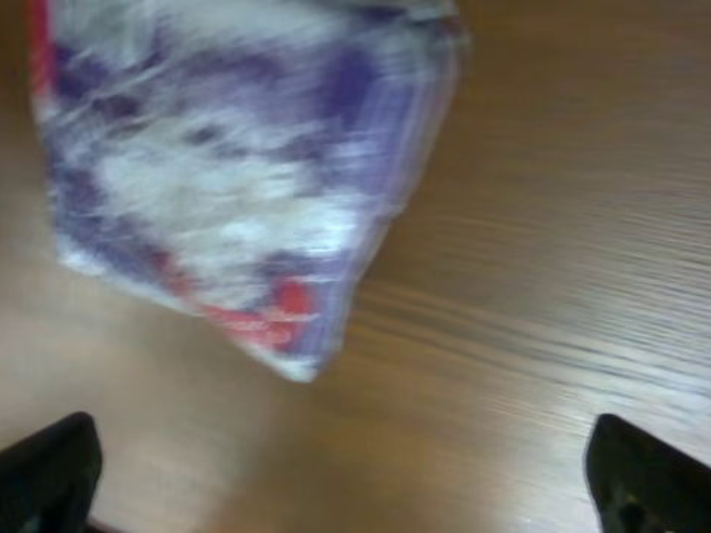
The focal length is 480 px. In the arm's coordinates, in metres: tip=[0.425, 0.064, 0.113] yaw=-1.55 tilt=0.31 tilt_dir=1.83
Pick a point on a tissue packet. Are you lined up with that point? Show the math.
Tissue packet: pixel (240, 113)
Spot straight below the gripper: (427, 214)
Offset right in the image ~ -0.045 m
Offset up in the image ~ 0.050 m
Image right, in the arm's axes = (cos(yaw), sin(yaw)) = (cos(-1.55), sin(-1.55)) = (0.021, -1.000)
Image up, in the arm's axes = (-sin(yaw), cos(yaw)) = (1.000, 0.021)
Move = offset right * image right + offset up * image up = -0.045 * (0.021, -1.000) + 0.050 * (1.000, 0.021) = (0.049, 0.046) m
Goal = tip + move = (0.425, 0.064) + (0.049, 0.046) = (0.474, 0.110) m
Distance to move = sqrt(0.049**2 + 0.046**2) = 0.067 m
Lined up (within 0.02 m)? 0.067 >= 0.02, so no
